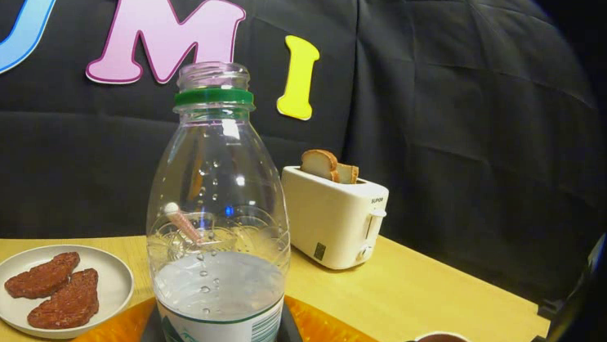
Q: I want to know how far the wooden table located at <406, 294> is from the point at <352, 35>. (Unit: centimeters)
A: Roughly 113.7cm in a straight line.
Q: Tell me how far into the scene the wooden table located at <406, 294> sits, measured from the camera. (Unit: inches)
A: The depth is 14.9in.
